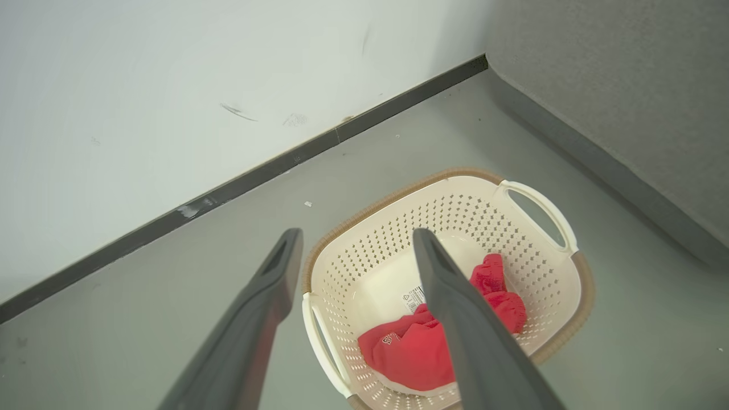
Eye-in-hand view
**Question:** Can you tell if the spot at pixel x=368, y=74 is closer to the camera than the spot at pixel x=370, y=279?
**Answer:** no

**Question:** How far back from the lens is the spot at pixel x=158, y=36? No need to be exact. Reply in plain English.
**Answer:** It's 35 cm away.

**Question:** Tell me how far it is between the spot at pixel x=369, y=329 and the spot at pixel x=163, y=196. No need to be exact. Reply in plain English.
**Answer:** approx 46 cm

